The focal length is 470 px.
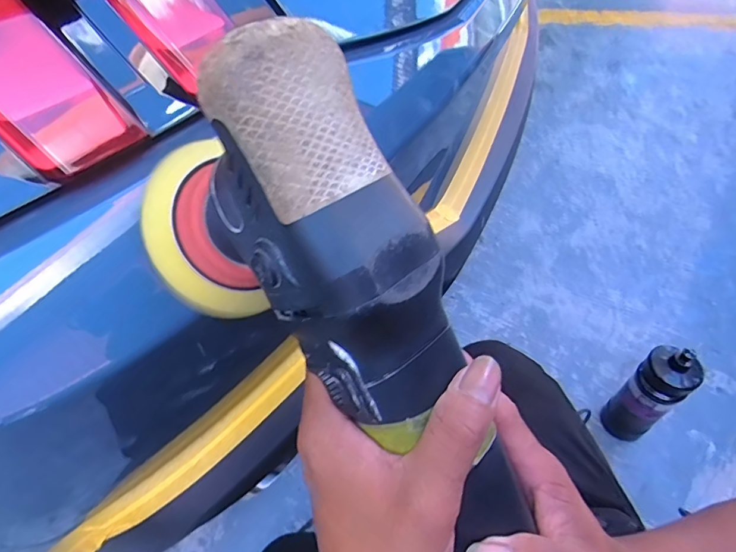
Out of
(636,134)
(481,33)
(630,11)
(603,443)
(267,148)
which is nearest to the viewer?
(267,148)

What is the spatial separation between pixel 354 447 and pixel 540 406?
1.590ft

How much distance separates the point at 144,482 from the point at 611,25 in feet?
7.214

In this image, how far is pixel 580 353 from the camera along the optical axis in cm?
103.5

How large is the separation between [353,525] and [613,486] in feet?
1.600

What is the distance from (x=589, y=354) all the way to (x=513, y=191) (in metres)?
0.566

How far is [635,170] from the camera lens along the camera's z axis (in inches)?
55.35

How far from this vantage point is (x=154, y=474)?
0.388 m

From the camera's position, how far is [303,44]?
17.2 cm

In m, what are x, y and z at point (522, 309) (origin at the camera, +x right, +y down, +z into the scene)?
(0.366, 0.078, 1.113)

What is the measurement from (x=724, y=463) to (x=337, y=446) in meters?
0.967

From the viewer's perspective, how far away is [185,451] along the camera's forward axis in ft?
1.306

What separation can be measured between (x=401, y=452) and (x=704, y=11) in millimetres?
2313

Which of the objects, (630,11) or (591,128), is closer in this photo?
(591,128)

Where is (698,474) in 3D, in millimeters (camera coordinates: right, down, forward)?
(592, 356, 841)

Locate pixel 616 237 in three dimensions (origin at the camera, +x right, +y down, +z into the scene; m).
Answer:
(0.665, -0.105, 1.258)

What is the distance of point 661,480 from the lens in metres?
0.843

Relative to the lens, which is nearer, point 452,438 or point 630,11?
point 452,438

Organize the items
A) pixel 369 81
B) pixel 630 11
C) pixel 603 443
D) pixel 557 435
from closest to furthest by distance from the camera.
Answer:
pixel 557 435 < pixel 603 443 < pixel 369 81 < pixel 630 11

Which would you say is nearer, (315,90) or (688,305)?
(315,90)

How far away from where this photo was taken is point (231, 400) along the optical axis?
41.5cm

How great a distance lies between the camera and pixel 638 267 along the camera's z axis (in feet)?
3.883

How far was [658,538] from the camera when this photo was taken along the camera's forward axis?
0.294 m
